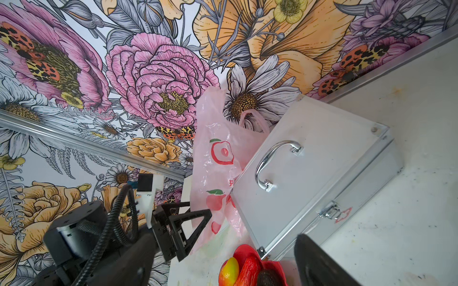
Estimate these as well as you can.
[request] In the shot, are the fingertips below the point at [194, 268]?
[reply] No.
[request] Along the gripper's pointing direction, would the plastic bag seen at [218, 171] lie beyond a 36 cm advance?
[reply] no
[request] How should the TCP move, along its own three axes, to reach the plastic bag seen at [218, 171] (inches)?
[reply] The fingertips will meet the plastic bag seen at [218, 171] after a gripper-frame move of 0.7 in left, 4.9 in down and 9.9 in forward.
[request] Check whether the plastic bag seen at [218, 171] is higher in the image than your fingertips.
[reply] Yes.
